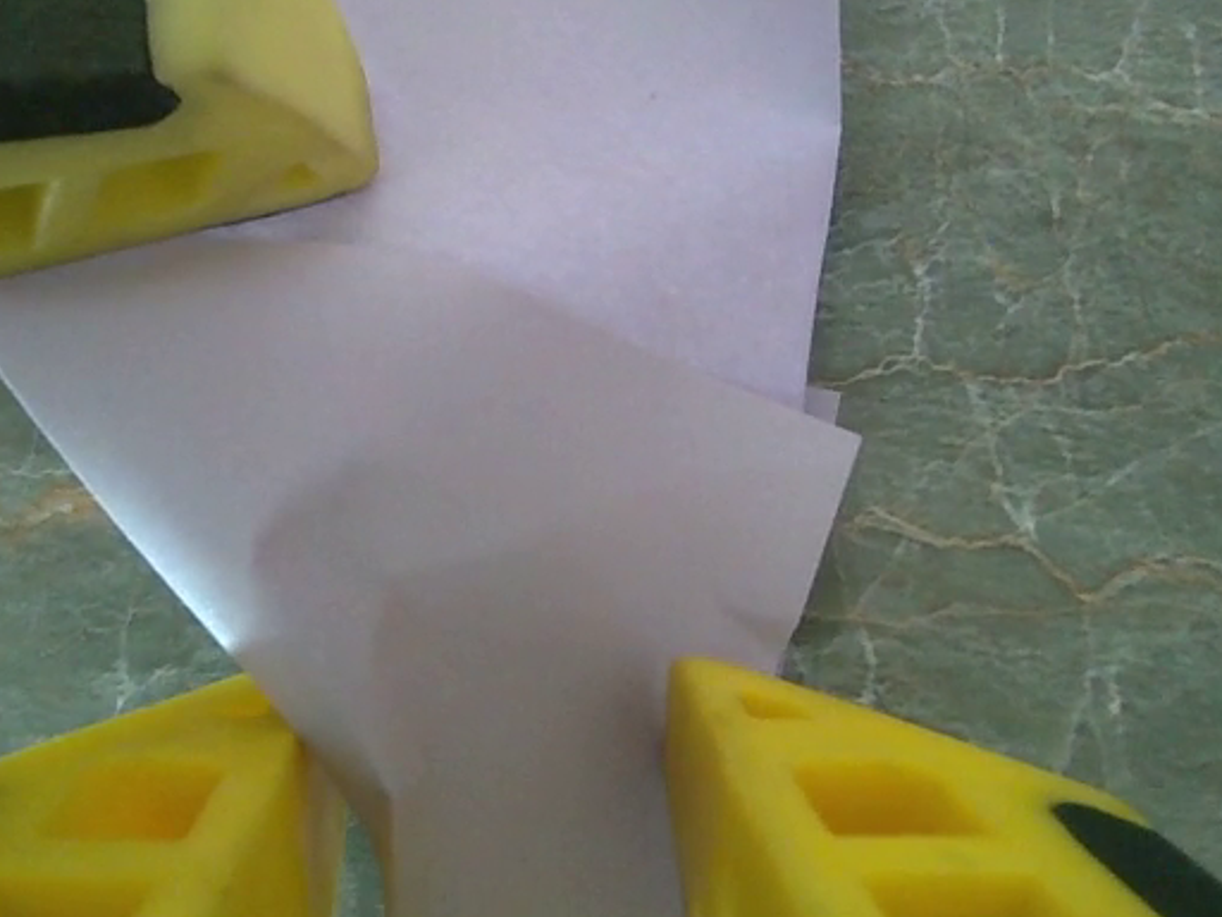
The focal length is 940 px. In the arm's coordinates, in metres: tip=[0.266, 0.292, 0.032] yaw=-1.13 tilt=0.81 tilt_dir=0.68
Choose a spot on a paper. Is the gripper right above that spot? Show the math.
Paper: pixel (447, 509)
Going straight down, the gripper lands at: (512, 704)
Error right in the image ≈ -0.004 m
Error up in the image ≈ 0.019 m
Image right, in the arm's axes = (cos(yaw), sin(yaw)) = (cos(-1.13), sin(-1.13)) = (0.427, -0.904)
Image up, in the arm's axes = (-sin(yaw), cos(yaw)) = (0.904, 0.427)
Move = error right * image right + error up * image up = -0.004 * (0.427, -0.904) + 0.019 * (0.904, 0.427) = (0.015, 0.012) m
New position = tip + move = (0.266, 0.292) + (0.015, 0.012) = (0.281, 0.304) m
Distance to move = sqrt(0.015^2 + 0.012^2) = 0.019 m
Lined up (within 0.02 m)? 0.019 < 0.02, so yes
